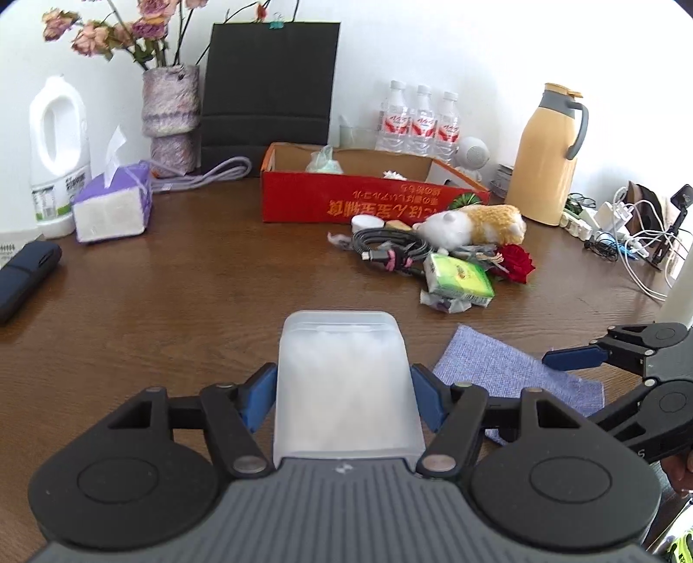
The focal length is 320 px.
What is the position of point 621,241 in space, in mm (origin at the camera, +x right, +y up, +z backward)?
(696, 126, -591)

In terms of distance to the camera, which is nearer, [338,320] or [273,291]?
[338,320]

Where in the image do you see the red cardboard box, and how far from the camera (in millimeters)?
[368, 199], 411 millimeters

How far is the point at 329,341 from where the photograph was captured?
0.140 metres

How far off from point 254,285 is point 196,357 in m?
0.100

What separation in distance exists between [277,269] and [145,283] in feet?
0.447

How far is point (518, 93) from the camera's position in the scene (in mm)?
630

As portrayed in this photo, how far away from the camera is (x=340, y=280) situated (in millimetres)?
314

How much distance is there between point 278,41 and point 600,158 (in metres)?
0.986

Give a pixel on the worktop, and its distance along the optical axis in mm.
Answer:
[195, 269], 303 mm

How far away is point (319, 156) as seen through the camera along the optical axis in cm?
52.0

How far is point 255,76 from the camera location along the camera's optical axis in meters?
0.489

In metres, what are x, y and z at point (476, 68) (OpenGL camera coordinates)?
(0.311, 0.533, -0.594)

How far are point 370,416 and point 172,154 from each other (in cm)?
65.4

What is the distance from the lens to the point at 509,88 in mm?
623

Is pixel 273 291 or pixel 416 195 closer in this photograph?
pixel 273 291

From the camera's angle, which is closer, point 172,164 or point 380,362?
point 380,362

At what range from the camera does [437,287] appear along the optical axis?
11.33 inches

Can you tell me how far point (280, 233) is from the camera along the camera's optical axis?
15.19 inches
